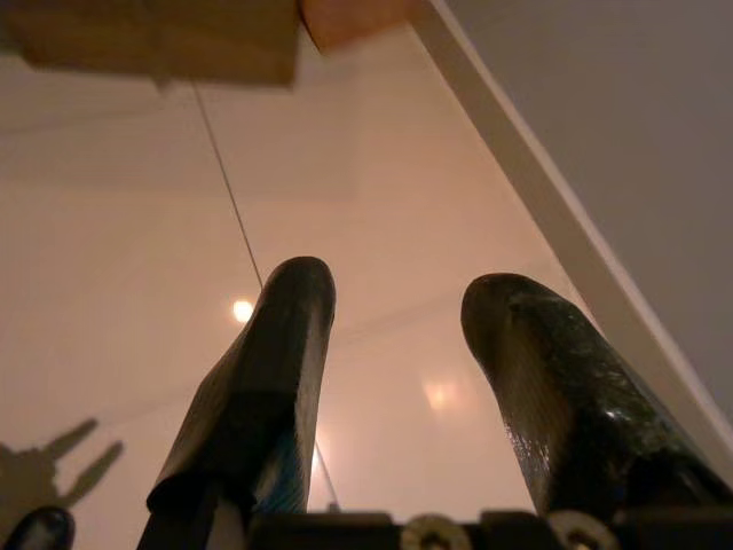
point <21, 136> compared to point <680, 517>, nearer	point <680, 517>
estimated 3D distance, point <680, 517> to point <68, 170>	987 millimeters
point <313, 78> depth from viewpoint	926 millimeters
